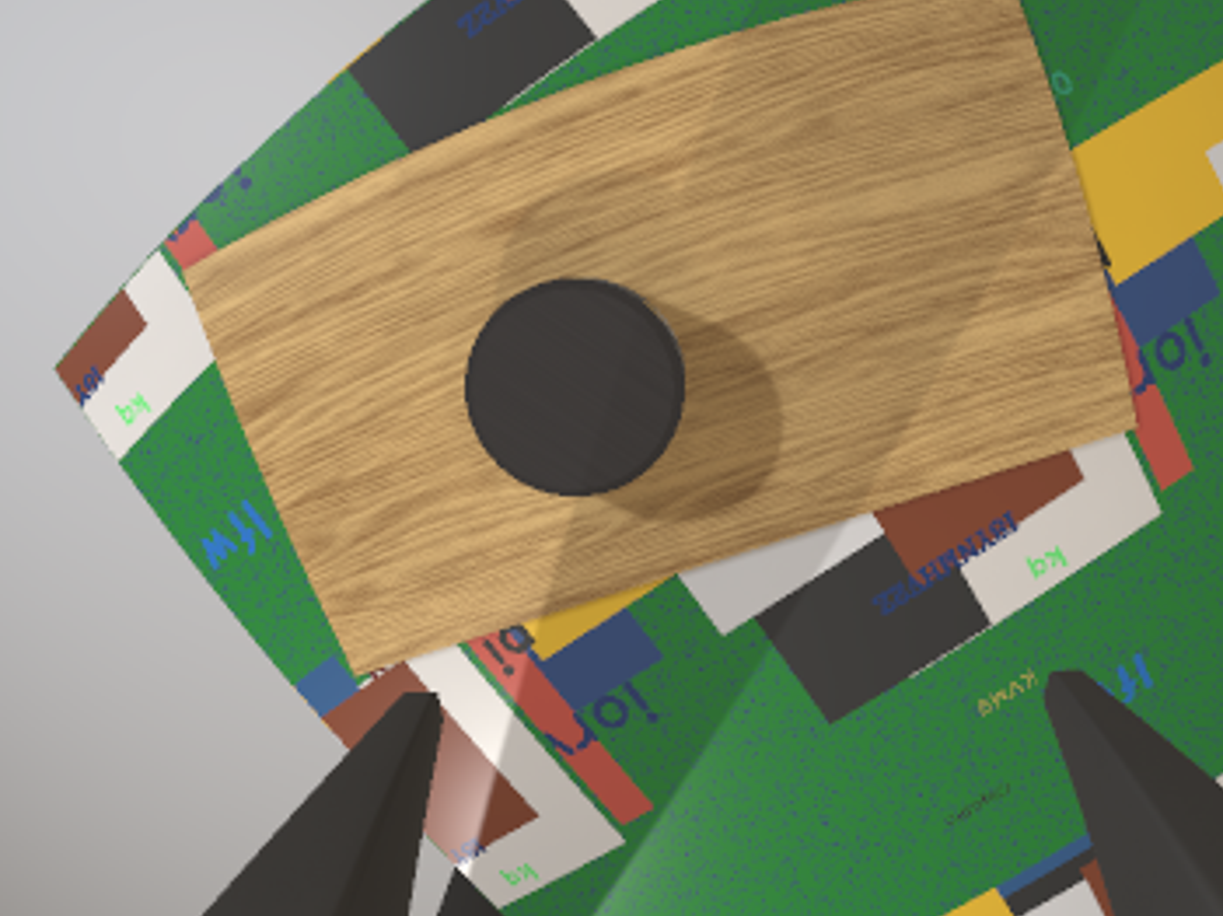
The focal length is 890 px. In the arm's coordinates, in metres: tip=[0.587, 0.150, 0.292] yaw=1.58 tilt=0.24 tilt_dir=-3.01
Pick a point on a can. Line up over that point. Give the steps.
Can: pixel (574, 386)
Going straight down, the gripper lands at: (715, 407)
Error right in the picture ≈ -0.053 m
Error up in the picture ≈ 0.015 m
Picture right, in the arm's axes = (cos(yaw), sin(yaw)) = (cos(1.58), sin(1.58)) = (-0.009, 1.000)
Picture up, in the arm's axes = (-sin(yaw), cos(yaw)) = (-1.000, -0.009)
Move = error right * picture right + error up * picture up = -0.053 * (-0.009, 1.000) + 0.015 * (-1.000, -0.009) = (-0.015, -0.053) m
Target = tip + move = (0.587, 0.150) + (-0.015, -0.053) = (0.572, 0.097) m
Distance to move = sqrt((-0.015)^2 + (-0.053)^2) = 0.055 m
Lined up already (within 0.02 m)? 0.055 >= 0.02, so no
